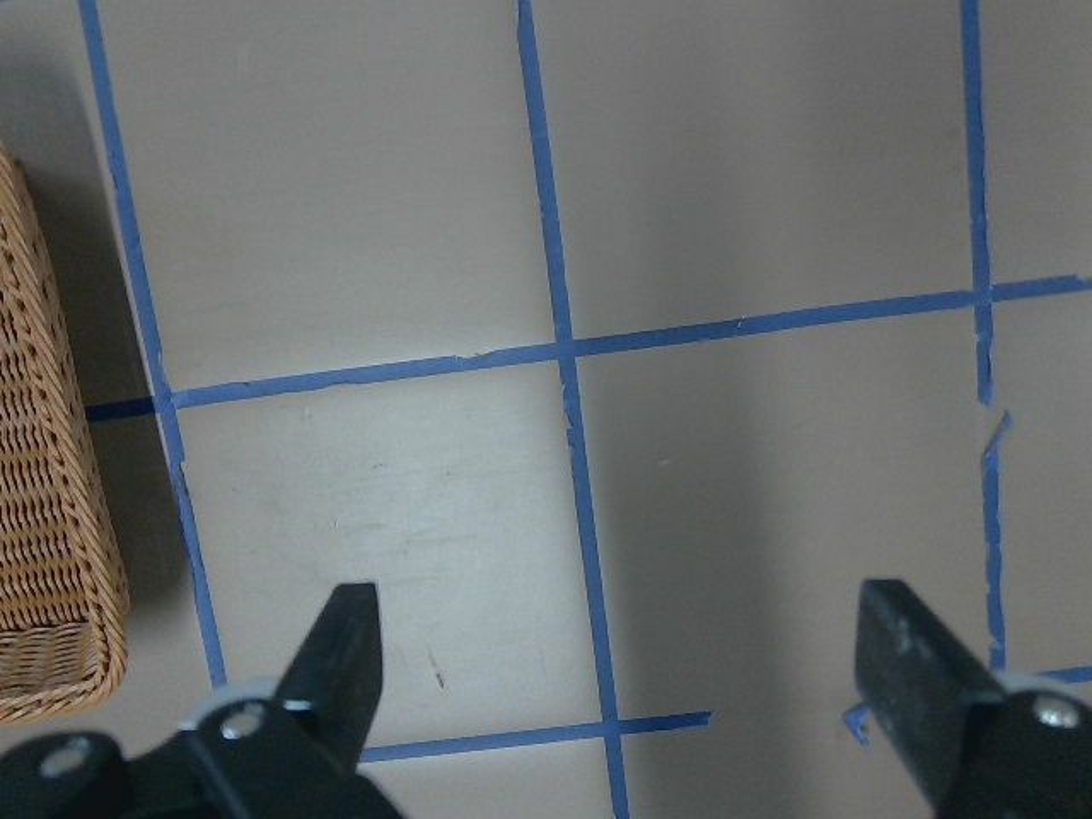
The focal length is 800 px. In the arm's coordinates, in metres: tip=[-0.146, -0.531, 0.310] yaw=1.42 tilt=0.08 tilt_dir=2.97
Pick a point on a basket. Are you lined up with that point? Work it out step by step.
Basket: pixel (62, 575)
Going straight down, the gripper lands at: (591, 408)
Gap right in the image ≈ -0.310 m
Gap up in the image ≈ -0.093 m
Image right, in the arm's axes = (cos(yaw), sin(yaw)) = (cos(1.42), sin(1.42)) = (0.150, 0.989)
Image up, in the arm's axes = (-sin(yaw), cos(yaw)) = (-0.989, 0.150)
Move = gap right × image right + gap up × image up = -0.310 × (0.150, 0.989) + (-0.093) × (-0.989, 0.150) = (0.045, -0.321) m
Goal = tip + move = (-0.146, -0.531) + (0.045, -0.321) = (-0.101, -0.852) m
Distance to move = √(0.045² + (-0.321)²) = 0.324 m
Lined up (within 0.02 m)? 0.324 ≥ 0.02, so no
